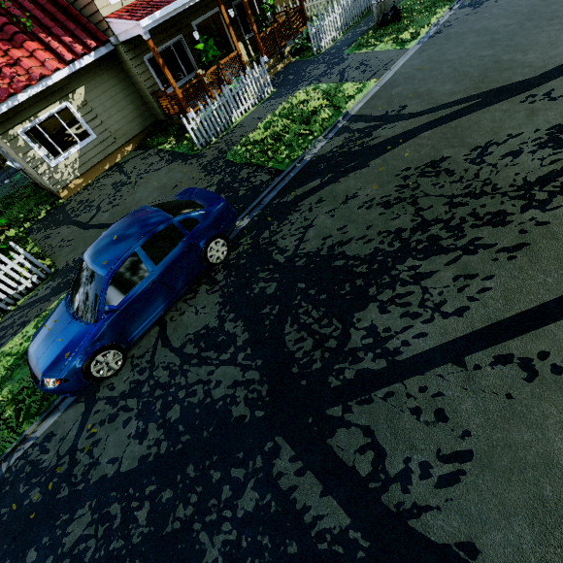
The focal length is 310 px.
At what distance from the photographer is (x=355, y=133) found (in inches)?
308

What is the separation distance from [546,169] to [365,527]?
5.80m

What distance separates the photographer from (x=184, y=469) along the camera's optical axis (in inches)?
159

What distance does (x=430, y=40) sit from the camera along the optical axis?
9942mm

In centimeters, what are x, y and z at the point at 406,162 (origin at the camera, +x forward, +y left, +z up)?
(635, -259, 248)

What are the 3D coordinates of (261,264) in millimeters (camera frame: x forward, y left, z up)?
(5967, 380, 338)

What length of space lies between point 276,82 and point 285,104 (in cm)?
278

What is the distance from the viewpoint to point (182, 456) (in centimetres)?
416

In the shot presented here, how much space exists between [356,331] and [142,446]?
3.42 m

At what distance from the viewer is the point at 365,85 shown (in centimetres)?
920

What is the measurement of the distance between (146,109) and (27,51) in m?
3.89

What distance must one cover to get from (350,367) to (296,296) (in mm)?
1528

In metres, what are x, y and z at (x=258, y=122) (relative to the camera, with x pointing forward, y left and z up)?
(10.23, 0.76, 5.34)

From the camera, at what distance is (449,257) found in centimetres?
459

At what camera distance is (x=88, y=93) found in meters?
11.3

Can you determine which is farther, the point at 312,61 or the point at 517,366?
the point at 312,61

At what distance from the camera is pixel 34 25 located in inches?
398

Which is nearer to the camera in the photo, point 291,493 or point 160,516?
point 291,493

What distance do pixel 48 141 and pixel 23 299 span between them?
36.2 ft

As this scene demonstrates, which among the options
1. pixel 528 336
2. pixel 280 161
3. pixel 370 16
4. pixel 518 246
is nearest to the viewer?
pixel 528 336

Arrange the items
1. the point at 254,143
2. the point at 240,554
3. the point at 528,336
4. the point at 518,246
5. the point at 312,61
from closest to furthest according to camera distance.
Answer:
the point at 240,554
the point at 528,336
the point at 518,246
the point at 254,143
the point at 312,61

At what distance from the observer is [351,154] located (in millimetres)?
7263
